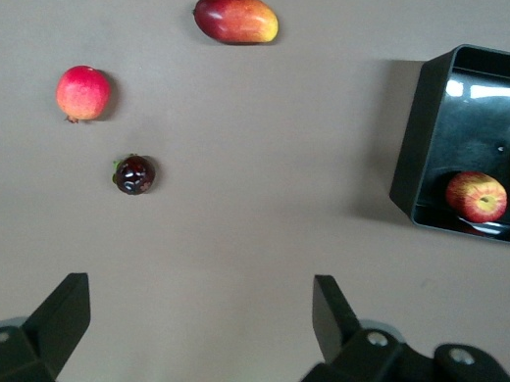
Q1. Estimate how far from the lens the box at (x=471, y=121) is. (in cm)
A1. 58.0cm

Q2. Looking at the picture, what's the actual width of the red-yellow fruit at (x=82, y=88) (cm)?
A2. 7.6cm

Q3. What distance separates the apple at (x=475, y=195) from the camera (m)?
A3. 0.531m

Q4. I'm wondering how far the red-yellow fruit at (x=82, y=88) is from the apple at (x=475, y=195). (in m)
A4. 0.573m

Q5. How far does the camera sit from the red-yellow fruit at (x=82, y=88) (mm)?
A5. 533mm

